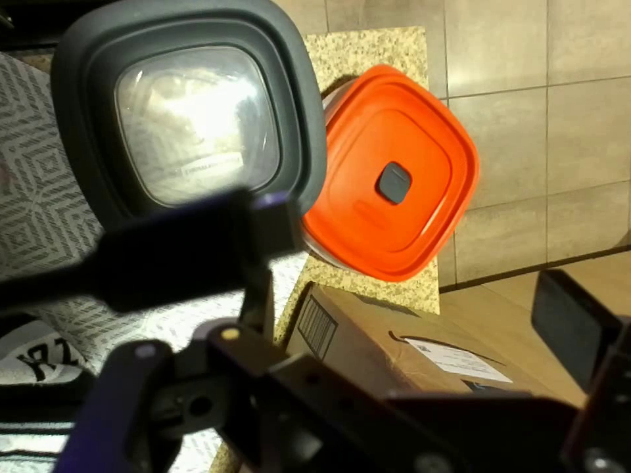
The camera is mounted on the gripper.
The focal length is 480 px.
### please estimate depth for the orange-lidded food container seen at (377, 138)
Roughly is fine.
approximately 0.41 m

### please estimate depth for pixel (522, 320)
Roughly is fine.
approximately 1.20 m

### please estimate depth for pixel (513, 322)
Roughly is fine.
approximately 1.19 m

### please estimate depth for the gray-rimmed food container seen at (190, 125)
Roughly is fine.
approximately 0.35 m

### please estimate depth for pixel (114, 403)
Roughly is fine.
approximately 0.09 m

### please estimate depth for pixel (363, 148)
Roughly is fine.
approximately 0.41 m

